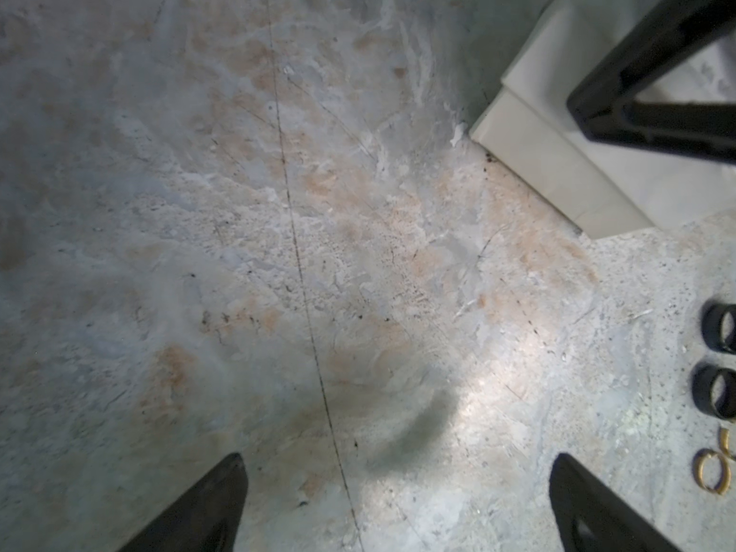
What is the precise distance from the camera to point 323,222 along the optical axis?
0.406ft

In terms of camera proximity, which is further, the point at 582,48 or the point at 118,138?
the point at 118,138

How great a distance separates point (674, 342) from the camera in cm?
13.8

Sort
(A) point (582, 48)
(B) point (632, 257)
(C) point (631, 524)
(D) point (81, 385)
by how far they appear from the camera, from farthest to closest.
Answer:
(B) point (632, 257) → (D) point (81, 385) → (A) point (582, 48) → (C) point (631, 524)

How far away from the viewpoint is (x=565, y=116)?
3.78 inches

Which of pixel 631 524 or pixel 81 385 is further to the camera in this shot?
pixel 81 385

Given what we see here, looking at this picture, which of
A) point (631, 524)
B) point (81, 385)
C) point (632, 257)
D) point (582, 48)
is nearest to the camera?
point (631, 524)

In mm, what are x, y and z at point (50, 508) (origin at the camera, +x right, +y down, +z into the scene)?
(-101, 70, 111)

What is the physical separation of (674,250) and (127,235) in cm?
22.8

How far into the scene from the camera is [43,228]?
114 mm

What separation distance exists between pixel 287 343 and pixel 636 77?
0.412 ft

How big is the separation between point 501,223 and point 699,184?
0.062 meters

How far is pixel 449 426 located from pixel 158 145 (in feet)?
0.473

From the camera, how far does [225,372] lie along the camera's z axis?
0.118 m

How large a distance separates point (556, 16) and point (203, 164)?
0.399 feet

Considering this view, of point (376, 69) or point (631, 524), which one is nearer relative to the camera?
point (631, 524)

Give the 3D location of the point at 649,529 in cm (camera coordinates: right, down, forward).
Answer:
(5.8, 4.9, 6.0)

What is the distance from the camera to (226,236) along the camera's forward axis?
12.0cm

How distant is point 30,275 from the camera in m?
0.114

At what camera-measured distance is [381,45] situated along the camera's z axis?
0.424 feet

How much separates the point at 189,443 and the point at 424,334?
3.54 inches

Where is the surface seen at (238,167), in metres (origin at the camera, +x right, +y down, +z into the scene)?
(-0.046, -0.037, 0.122)

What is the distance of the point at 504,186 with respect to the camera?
0.132 metres
